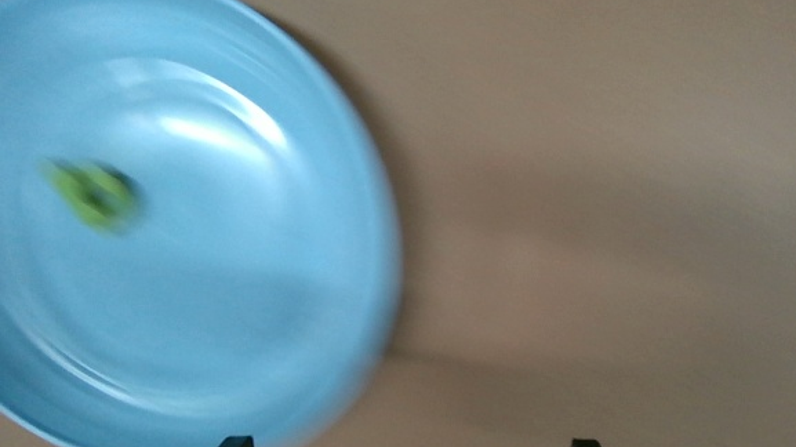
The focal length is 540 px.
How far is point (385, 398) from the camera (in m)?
0.244
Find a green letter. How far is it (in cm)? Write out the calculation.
Position in the image: (93, 193)
Opposite edges: (73, 163), (124, 223)
Span in pixels = √((124 − 73)² + (223 − 163)²) = 79 px
Real span ≈ 3.2 cm
Distance from the camera = focal length × real span ÷ span in pixels = 540 × 3.2 ÷ 79 = 21.9 cm
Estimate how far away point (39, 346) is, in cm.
23.1
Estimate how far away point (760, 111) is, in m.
0.212
